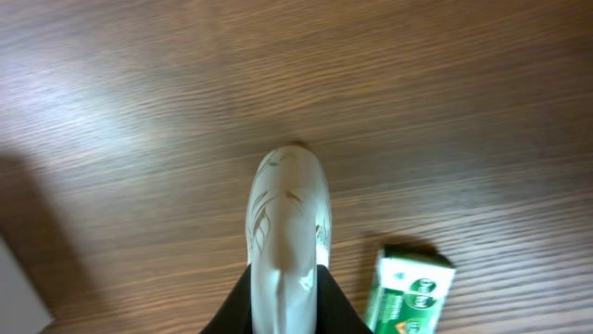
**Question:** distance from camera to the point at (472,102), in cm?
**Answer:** 22.8

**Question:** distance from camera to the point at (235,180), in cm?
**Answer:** 25.4

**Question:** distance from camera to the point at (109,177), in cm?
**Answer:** 26.1

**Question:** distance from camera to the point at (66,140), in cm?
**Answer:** 25.6

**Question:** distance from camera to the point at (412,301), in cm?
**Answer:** 24.0

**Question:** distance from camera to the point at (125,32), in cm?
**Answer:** 23.3

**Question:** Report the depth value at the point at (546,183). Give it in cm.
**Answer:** 23.8

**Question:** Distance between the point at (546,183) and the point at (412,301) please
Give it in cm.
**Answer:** 14.3

